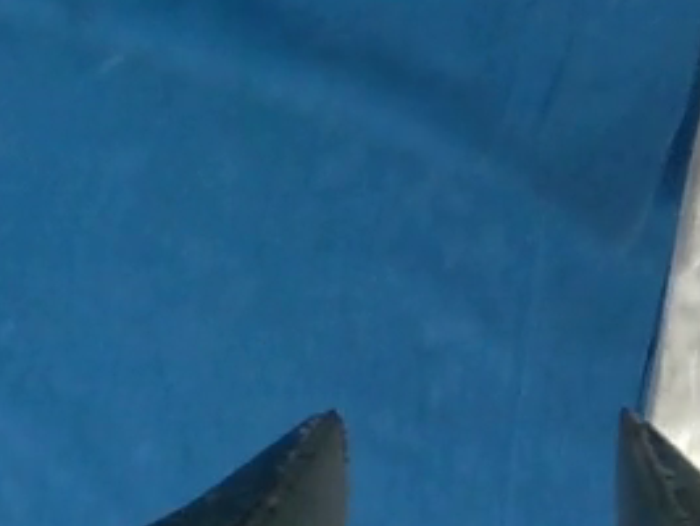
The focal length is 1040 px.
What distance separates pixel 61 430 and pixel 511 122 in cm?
15.1

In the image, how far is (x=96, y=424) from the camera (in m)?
0.268

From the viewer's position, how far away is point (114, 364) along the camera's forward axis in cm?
25.4

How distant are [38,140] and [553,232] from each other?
0.109 metres

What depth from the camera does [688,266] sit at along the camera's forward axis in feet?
0.614

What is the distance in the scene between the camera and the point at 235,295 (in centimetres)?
23.0

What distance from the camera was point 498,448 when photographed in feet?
0.731

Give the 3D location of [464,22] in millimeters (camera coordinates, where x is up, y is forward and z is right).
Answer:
(41, 178, 20)

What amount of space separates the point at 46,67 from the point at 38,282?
0.183 feet

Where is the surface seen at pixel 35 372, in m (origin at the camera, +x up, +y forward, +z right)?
(-0.027, 0.265, -0.075)

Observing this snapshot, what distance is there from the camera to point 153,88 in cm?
21.0

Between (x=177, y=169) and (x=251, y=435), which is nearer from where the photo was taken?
(x=177, y=169)

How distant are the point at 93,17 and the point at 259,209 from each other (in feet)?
0.154

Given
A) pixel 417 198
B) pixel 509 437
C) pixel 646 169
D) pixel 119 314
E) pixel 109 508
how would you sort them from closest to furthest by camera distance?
1. pixel 646 169
2. pixel 417 198
3. pixel 509 437
4. pixel 119 314
5. pixel 109 508

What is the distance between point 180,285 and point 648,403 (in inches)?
4.10

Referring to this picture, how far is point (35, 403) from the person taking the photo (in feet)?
0.892

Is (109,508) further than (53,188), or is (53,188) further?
(109,508)

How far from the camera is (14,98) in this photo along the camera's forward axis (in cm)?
22.3

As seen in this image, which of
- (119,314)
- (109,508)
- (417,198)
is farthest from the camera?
(109,508)

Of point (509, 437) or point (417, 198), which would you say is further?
point (509, 437)

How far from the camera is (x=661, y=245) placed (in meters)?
0.185

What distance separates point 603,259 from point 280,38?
71 mm

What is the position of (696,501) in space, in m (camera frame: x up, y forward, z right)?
(-0.025, 0.103, 0.036)
